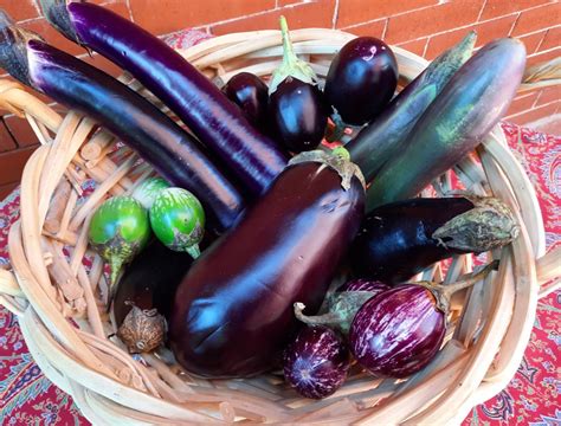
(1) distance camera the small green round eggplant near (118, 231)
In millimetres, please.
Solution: 672 millimeters.
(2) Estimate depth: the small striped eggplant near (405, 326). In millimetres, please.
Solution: 588 millimeters.
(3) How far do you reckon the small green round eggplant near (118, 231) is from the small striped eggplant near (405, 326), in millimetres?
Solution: 240 millimeters.
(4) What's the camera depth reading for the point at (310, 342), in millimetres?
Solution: 621 millimeters.
